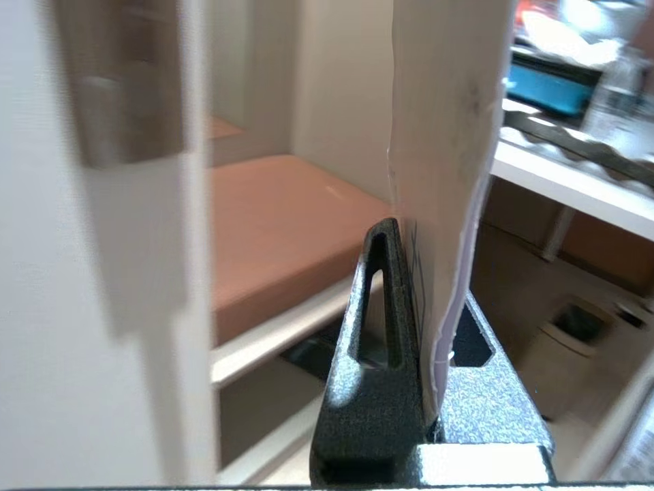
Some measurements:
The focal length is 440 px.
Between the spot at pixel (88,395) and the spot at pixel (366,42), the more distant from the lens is the spot at pixel (366,42).
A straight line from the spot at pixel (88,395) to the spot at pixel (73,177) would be 20.1 centimeters long.
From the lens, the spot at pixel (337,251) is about 87.5 centimeters away.
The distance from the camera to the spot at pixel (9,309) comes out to 32.3 centimeters.
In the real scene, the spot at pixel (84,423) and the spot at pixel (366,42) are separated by 89.2 centimeters, point to point.
